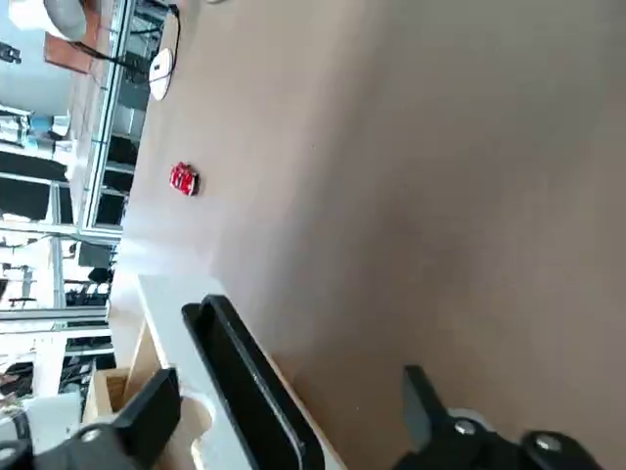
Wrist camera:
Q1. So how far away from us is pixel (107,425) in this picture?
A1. 10.0 cm

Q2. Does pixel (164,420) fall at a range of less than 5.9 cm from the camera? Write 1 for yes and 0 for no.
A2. 0

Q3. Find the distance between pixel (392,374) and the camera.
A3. 34.2 cm

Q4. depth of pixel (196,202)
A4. 77.4 cm

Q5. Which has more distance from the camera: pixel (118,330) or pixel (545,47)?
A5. Pixel (118,330)

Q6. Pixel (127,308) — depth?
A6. 115.9 cm

